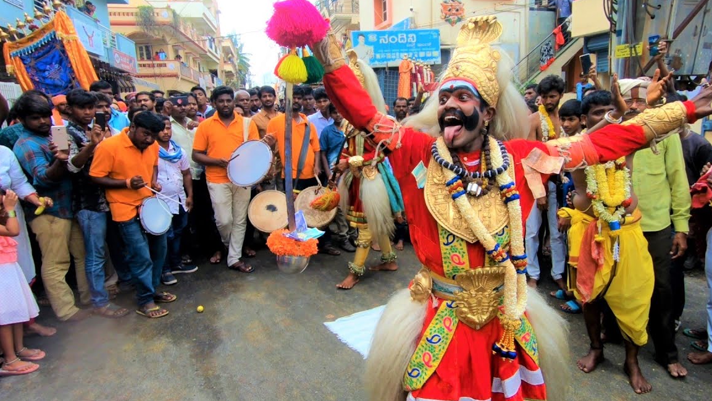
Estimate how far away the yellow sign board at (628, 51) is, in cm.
491.0
